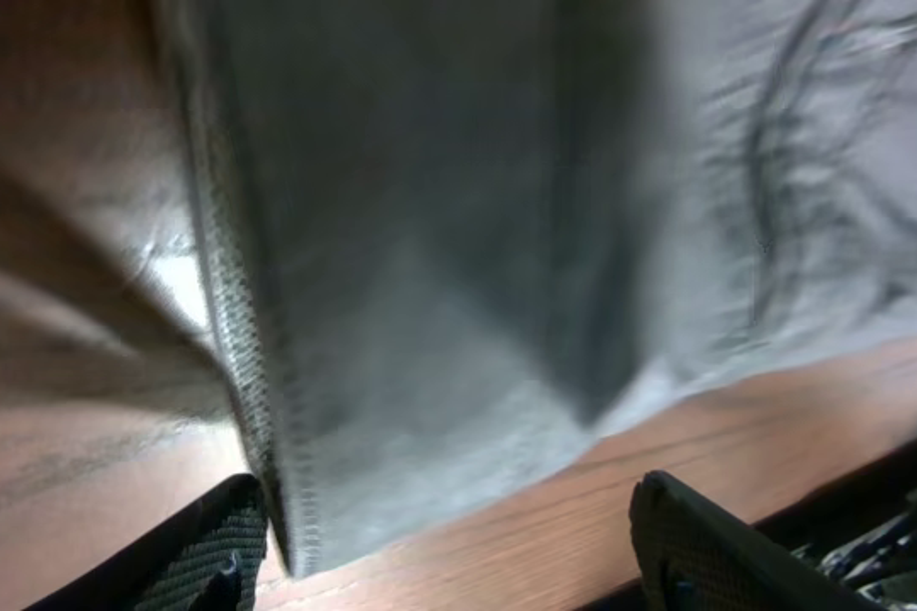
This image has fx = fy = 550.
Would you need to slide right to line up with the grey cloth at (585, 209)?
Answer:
Yes.
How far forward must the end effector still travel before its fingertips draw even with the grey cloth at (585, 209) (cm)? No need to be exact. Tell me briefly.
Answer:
About 4 cm along the axis.
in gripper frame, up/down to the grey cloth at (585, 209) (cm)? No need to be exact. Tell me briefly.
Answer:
Around 4 cm up, I think.
